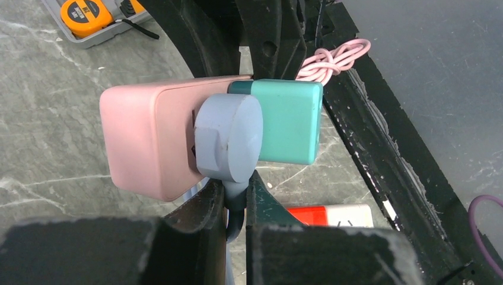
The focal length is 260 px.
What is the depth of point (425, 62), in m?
0.453
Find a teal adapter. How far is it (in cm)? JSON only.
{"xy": [289, 98], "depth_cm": 11.8}
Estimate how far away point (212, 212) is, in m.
0.086
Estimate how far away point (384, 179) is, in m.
0.386
